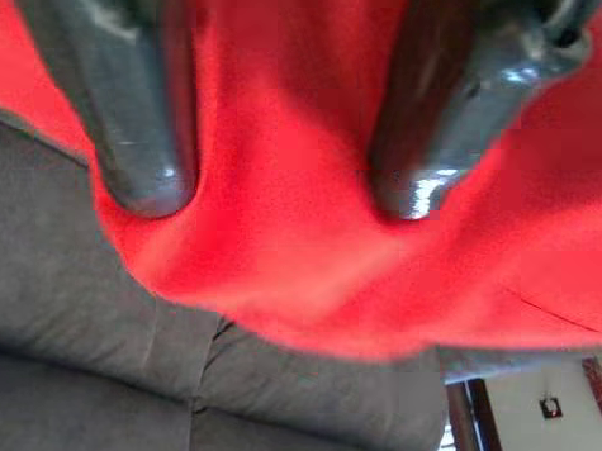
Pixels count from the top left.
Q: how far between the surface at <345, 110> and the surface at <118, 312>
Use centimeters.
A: roughly 52cm
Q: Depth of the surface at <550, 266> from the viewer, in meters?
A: roughly 0.11m
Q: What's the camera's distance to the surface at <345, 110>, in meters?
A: roughly 0.09m
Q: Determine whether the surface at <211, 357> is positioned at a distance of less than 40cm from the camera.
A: no
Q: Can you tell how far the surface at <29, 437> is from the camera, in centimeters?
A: roughly 44cm
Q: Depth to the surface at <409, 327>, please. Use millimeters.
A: roughly 120mm
